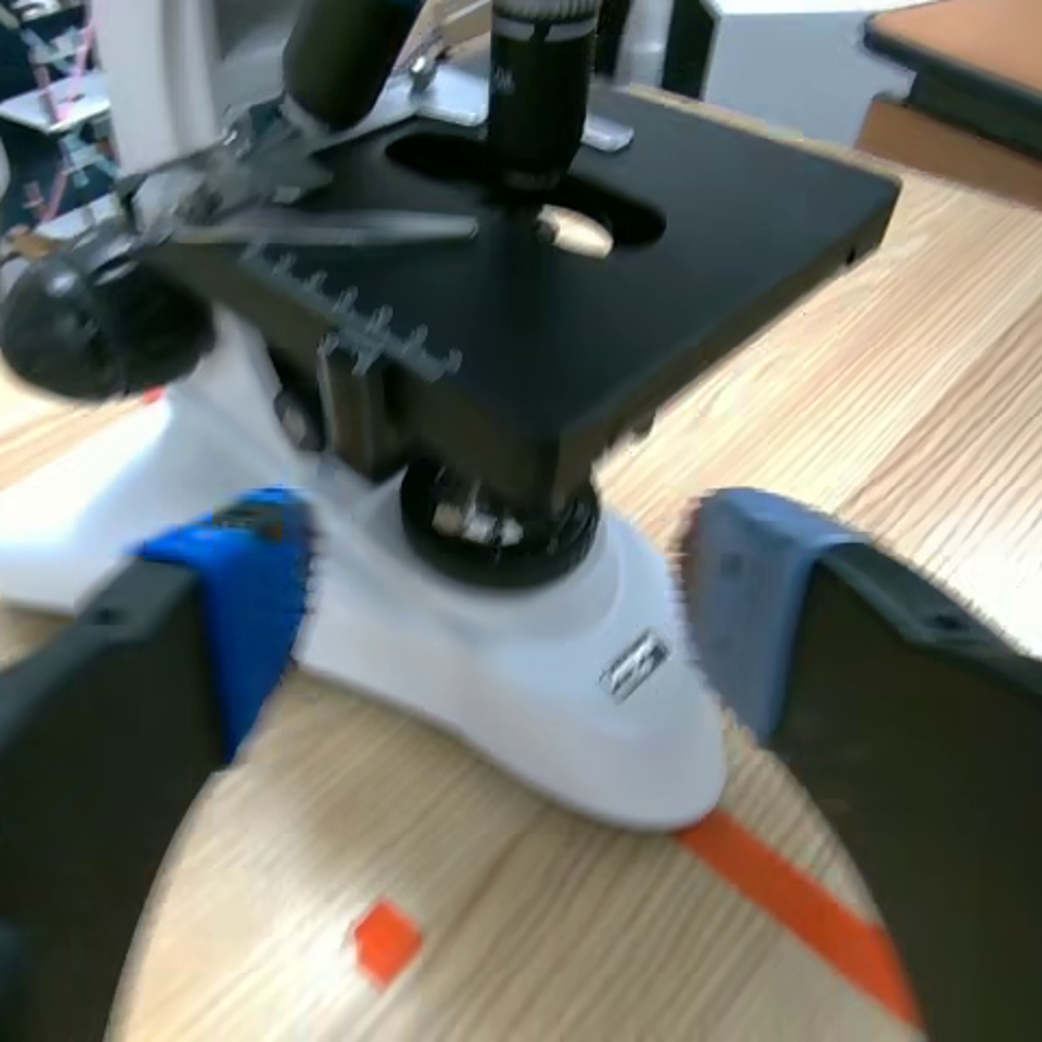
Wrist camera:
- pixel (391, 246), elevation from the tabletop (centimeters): 18.6
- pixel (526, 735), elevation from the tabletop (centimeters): 4.2
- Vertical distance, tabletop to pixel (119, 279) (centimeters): 14.5
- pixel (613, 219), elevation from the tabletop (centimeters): 17.8
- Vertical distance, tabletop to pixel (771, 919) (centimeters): 0.0
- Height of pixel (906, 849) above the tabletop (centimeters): 18.4
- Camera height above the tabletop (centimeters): 27.6
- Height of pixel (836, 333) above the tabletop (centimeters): 0.0
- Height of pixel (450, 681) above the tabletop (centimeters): 4.6
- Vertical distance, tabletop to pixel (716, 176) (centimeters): 18.5
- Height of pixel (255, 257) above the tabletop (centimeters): 18.5
